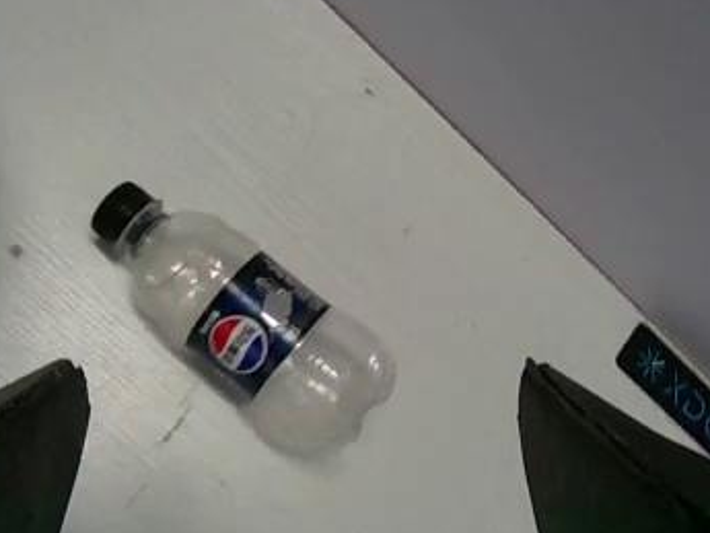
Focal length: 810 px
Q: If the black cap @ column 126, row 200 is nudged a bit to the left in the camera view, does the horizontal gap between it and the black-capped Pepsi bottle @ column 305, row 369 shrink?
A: No.
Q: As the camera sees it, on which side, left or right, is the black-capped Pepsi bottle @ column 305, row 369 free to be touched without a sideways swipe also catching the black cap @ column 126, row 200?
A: Right.
